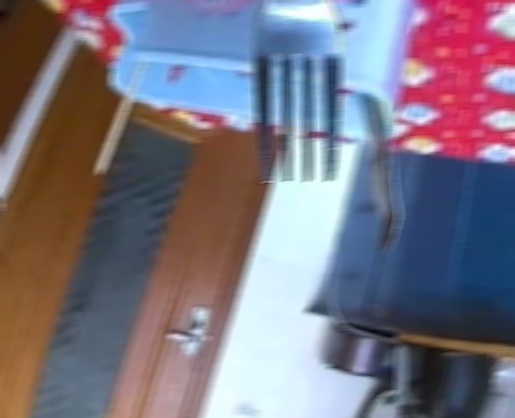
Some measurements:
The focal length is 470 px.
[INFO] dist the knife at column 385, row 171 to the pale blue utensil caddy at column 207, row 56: 0.1 metres
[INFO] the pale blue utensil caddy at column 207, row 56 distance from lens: 0.2 metres
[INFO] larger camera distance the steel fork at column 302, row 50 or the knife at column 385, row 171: The knife
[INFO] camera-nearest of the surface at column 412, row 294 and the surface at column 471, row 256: The surface at column 471, row 256
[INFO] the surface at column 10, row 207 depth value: 1.5 metres
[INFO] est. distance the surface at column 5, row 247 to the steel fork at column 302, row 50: 1.6 metres
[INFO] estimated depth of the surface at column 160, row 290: 1.6 metres
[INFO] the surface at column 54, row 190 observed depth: 1.5 metres
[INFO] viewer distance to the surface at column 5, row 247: 1.5 metres
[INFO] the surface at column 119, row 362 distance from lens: 1.5 metres
